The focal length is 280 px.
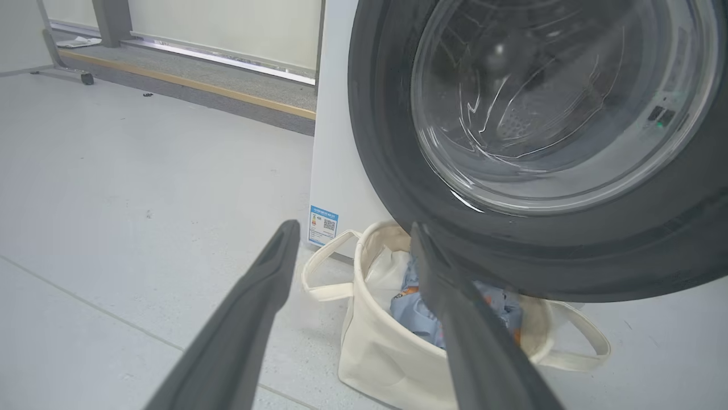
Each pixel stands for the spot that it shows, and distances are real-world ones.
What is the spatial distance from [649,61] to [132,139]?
1256 millimetres

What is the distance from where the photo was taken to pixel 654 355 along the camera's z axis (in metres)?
0.58

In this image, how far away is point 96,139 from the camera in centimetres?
86.9

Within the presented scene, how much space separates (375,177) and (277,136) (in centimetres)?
74.6

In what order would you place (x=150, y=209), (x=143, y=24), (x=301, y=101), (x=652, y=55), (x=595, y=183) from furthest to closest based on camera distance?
(x=143, y=24) → (x=301, y=101) → (x=150, y=209) → (x=595, y=183) → (x=652, y=55)

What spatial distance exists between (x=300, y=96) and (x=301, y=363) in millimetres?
1013

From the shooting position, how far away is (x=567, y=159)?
0.41 meters

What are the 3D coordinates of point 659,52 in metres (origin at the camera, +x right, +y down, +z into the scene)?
(0.353, -0.174, 0.310)

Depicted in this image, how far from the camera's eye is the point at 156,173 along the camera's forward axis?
785mm

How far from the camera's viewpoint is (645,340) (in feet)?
2.00

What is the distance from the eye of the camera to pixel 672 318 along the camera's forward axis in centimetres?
68.0

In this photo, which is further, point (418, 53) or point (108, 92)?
point (108, 92)

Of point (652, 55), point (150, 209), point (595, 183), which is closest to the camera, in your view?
point (652, 55)

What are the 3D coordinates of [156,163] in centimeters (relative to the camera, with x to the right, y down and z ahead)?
(-62.0, -10.5, 82.4)

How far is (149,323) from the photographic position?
46.2 cm

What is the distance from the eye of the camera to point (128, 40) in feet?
4.68

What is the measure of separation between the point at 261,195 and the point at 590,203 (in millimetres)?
732

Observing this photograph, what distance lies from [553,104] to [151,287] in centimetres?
74.9

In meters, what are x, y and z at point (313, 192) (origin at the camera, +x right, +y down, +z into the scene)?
(-0.100, -0.010, 0.560)

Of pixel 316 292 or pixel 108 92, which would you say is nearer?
pixel 316 292

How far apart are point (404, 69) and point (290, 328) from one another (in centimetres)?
47.0

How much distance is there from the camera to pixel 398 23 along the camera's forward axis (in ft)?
1.19
